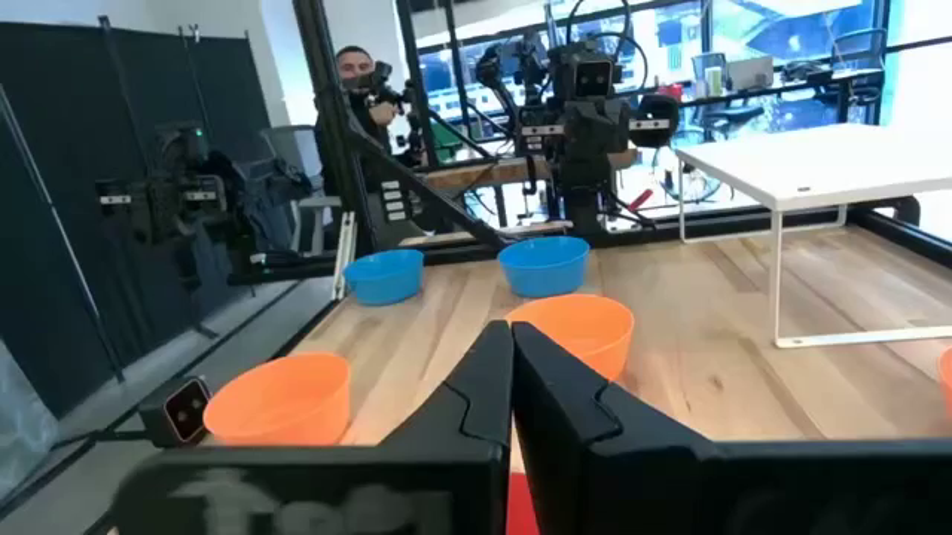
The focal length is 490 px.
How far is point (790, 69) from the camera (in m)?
4.174
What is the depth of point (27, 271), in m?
2.017
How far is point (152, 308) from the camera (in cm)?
254.1
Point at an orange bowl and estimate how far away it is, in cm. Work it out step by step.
Location: (283, 403)
Opposite edges: (211, 399), (348, 399)
Size in the image = 348 − 211 = 137 px
Real size ≈ 11.7 cm
Distance from the camera = focal length × real size ÷ size in the image = 490 × 11.7 ÷ 137 = 41.8 cm
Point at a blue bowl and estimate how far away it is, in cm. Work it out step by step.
Location: (557, 280)
Opposite edges: (503, 266), (585, 266)
Size in the image = 585 − 503 = 82 px
Real size ≈ 10.0 cm
Distance from the camera = focal length × real size ÷ size in the image = 490 × 10.0 ÷ 82 = 59.8 cm
